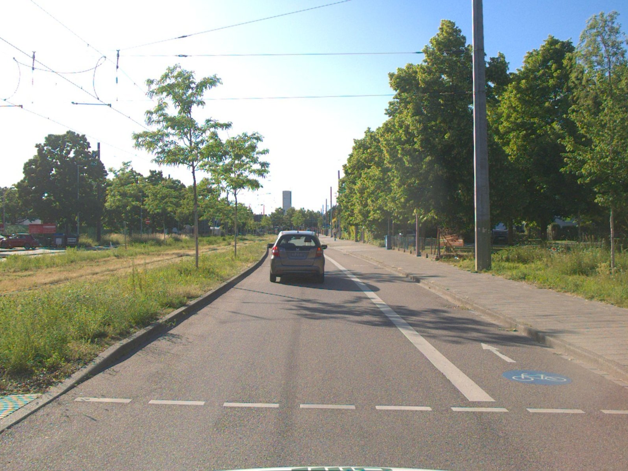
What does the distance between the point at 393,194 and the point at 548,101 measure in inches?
440

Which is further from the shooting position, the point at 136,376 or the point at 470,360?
the point at 470,360

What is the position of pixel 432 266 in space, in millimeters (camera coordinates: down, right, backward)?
(1203, 4796, -25764)

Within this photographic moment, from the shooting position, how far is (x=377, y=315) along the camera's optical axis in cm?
1227

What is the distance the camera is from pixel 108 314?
8.82 m

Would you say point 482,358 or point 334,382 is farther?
point 482,358

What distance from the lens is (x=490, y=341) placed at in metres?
9.62

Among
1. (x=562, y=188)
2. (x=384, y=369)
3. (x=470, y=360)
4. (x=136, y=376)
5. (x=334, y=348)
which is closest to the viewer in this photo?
(x=136, y=376)

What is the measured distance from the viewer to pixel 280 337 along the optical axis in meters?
9.56

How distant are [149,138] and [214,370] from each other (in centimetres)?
1191

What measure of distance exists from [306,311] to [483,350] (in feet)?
15.6

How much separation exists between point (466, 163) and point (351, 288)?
43.6 ft

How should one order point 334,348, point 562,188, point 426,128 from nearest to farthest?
point 334,348
point 562,188
point 426,128

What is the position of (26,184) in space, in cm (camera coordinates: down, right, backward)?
(-542, -3221, -7073)

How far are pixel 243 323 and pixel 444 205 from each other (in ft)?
66.9

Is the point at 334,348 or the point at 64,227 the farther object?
the point at 64,227

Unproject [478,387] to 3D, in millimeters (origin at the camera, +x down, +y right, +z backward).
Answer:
(1509, 1712, -6615)

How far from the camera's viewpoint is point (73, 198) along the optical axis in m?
71.1

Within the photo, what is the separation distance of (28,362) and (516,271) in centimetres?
1599

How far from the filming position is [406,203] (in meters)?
30.5

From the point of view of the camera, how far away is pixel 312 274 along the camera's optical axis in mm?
18059

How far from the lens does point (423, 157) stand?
29.0 metres

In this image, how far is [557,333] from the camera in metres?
9.69
